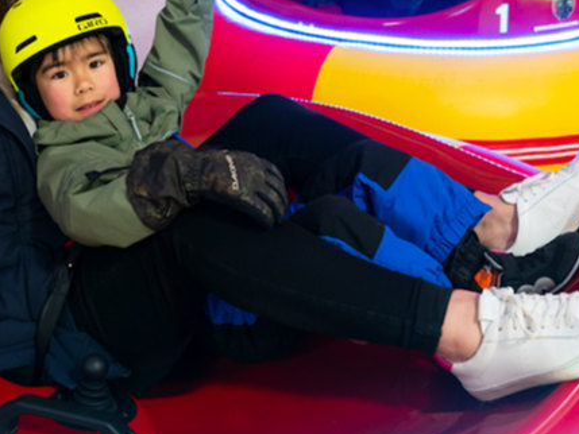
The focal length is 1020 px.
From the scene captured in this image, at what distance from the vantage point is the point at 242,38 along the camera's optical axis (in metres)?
2.35

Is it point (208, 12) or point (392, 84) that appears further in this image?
point (392, 84)

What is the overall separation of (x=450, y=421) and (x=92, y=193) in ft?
1.52

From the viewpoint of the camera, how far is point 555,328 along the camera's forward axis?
3.47 feet

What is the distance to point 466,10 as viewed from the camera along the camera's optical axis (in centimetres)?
216

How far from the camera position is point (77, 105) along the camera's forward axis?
4.26 feet

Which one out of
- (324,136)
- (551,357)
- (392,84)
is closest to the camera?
(551,357)

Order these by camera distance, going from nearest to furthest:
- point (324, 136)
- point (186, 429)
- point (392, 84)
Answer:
point (186, 429), point (324, 136), point (392, 84)

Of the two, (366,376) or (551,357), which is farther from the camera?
(366,376)

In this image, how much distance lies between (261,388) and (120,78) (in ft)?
1.48

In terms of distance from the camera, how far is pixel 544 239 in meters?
1.35

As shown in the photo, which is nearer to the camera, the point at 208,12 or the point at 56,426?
the point at 56,426

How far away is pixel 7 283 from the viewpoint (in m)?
1.25

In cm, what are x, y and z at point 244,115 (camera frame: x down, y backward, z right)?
(-15, -152, -7)

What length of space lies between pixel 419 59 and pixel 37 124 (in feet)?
3.49

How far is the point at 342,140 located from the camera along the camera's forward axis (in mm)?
1450

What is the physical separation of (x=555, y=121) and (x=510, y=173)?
2.26ft

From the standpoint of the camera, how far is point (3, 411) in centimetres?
101

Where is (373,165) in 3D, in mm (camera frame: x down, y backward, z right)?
(-69, -1357, 109)

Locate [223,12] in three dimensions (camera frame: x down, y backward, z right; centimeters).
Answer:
(-49, -244, -16)

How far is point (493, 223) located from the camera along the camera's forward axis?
1.36m

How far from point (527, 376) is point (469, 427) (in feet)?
0.25

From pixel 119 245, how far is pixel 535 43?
134 cm
